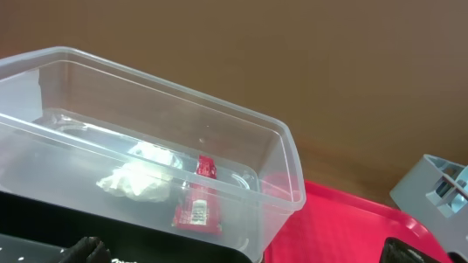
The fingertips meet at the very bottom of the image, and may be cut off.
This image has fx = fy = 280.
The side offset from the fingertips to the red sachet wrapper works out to 4.4 centimetres left.
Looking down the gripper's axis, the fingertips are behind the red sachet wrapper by 13.7 centimetres.
